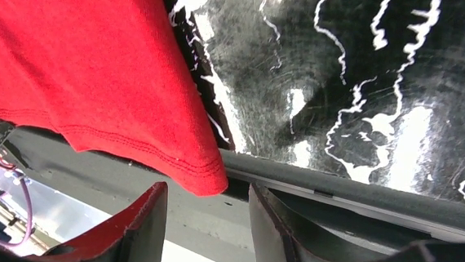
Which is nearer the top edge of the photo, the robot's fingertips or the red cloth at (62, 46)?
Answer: the red cloth at (62, 46)
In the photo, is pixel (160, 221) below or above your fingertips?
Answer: below
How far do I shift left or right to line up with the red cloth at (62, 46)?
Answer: 7.4 centimetres left
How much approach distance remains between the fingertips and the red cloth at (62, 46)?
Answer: ~6.4 centimetres
